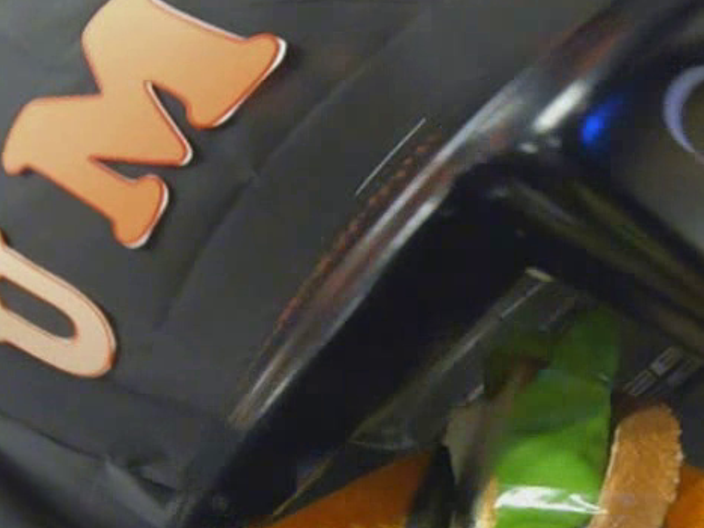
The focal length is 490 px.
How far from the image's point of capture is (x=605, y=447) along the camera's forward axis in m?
0.08

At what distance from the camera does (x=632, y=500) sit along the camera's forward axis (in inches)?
2.70

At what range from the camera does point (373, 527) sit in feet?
0.28

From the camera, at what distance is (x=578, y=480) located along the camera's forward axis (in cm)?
7.6

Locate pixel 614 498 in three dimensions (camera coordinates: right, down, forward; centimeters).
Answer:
(4.4, 4.9, 7.0)

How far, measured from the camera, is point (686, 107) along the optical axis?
1.69 inches

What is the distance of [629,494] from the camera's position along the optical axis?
0.07 metres

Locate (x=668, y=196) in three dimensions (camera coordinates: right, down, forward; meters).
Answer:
(0.035, -0.009, 0.047)

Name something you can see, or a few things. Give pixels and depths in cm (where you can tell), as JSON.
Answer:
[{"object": "black cloth wall", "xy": [47, 352]}, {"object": "sandwich", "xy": [563, 503], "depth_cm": 7.4}]

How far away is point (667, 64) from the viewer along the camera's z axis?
42mm

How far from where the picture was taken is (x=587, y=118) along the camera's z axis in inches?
1.83
